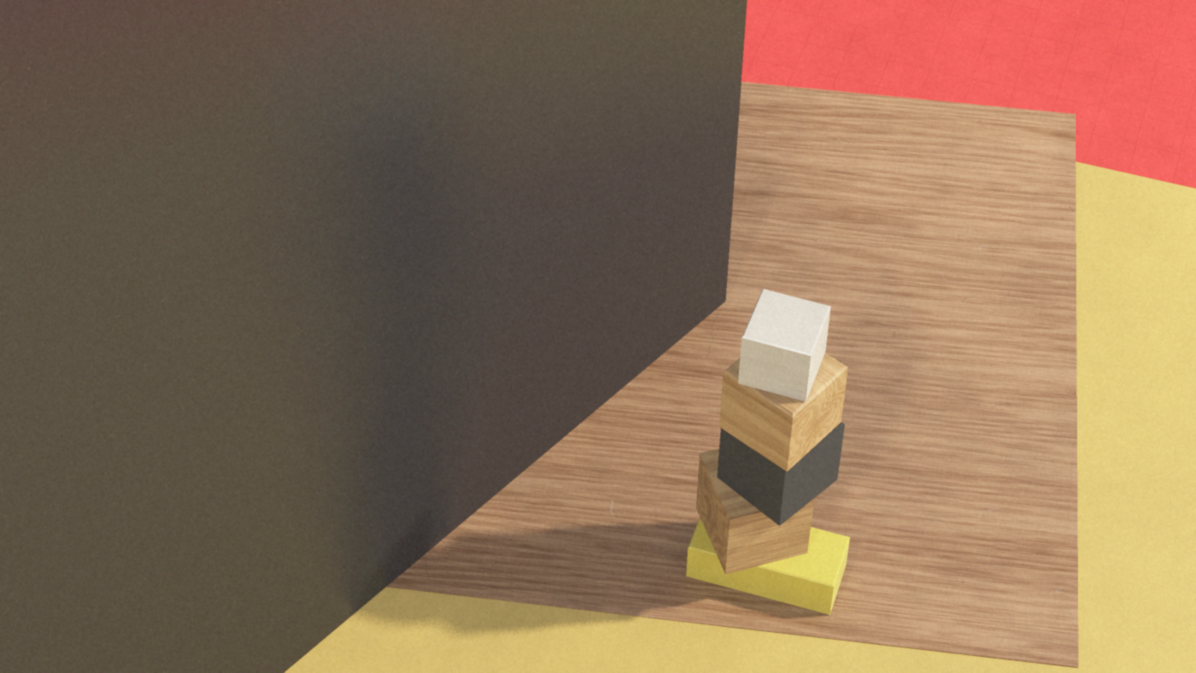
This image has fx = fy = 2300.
Q1. depth of the cube located at (783, 344)
Roughly is fine.
A1. The depth is 80 cm.

Q2. Looking at this photo, what's the depth of the block located at (782, 415)? Roughly is fine.
A2. Its depth is about 82 cm.

Q3. what is distance of the spot at (1006, 485) to the camera
Roughly is fine.
A3. The spot at (1006, 485) sits about 95 cm away.

Q4. What's the depth of the spot at (821, 233) in this frame? Roughly is fine.
A4. 105 cm.

